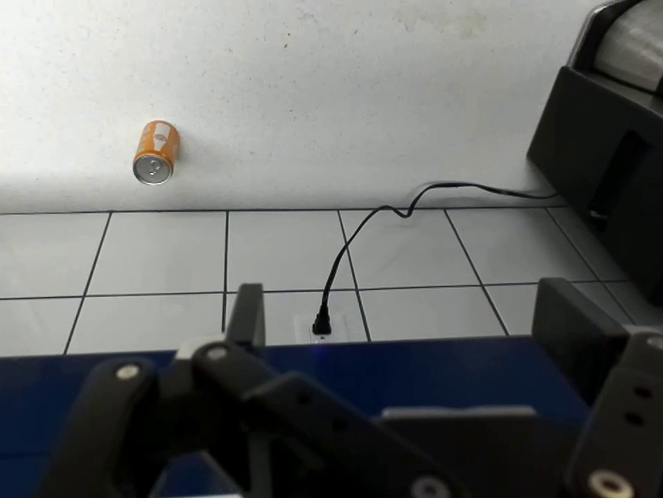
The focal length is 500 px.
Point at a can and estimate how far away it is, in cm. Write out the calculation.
Position in the image: (159, 139)
Edge pixels: (137, 148), (175, 157)
Size in pixels = sqrt((175 - 137)^2 + (157 - 148)^2) = 39 px
True size ≈ 5.3 cm
Distance from the camera = focal length * true size / size in pixels = 500 * 5.3 / 39 = 67.9 cm
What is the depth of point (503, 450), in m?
0.085
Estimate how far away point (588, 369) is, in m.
0.129
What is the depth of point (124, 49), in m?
0.711
